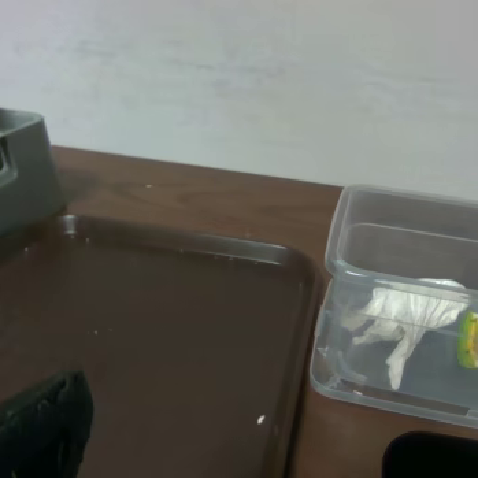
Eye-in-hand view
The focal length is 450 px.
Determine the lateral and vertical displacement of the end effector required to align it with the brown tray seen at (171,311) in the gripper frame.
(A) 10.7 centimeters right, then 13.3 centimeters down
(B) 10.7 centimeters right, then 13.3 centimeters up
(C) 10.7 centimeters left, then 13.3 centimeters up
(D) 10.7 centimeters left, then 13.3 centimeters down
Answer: D
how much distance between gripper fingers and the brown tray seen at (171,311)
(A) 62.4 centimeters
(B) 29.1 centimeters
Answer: B
